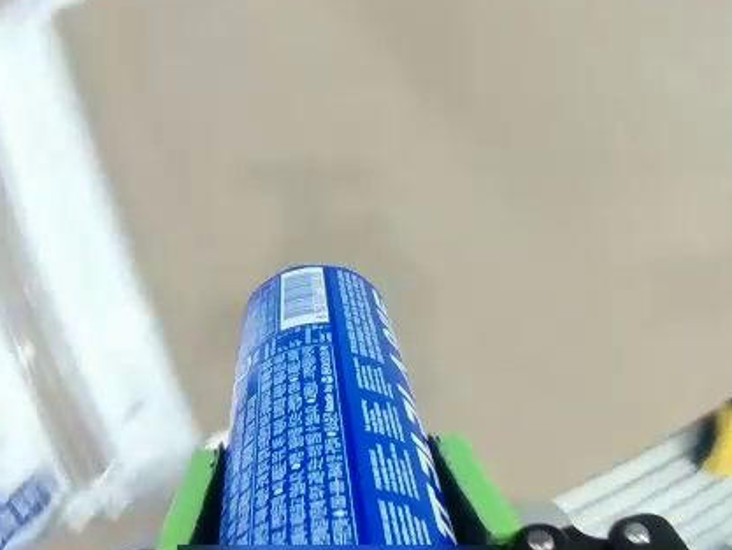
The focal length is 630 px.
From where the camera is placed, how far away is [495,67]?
0.457 metres

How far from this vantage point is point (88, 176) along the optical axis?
1.398 feet

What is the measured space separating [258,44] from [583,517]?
1.872 feet

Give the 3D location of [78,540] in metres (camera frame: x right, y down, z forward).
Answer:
(-0.231, 0.215, 0.447)

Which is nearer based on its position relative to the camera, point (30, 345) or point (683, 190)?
point (30, 345)

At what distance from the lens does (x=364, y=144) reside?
1.478 feet

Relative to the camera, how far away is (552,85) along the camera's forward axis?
1.518 ft

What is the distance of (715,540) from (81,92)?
82.8 centimetres

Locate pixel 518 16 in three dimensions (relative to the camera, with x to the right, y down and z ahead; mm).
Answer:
(120, -199, 457)

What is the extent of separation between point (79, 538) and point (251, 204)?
11.92 inches

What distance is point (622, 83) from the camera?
0.469 metres

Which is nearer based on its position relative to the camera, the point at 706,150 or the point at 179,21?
the point at 179,21

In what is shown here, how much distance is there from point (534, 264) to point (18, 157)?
0.397 m

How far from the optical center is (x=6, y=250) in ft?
1.387

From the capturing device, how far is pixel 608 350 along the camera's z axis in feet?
1.578

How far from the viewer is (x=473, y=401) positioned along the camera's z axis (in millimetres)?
472

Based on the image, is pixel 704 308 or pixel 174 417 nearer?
pixel 174 417

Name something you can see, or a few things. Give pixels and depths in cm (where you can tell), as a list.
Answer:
- blurred dispenser [6,264]: 42.4 cm
- can [329,412]
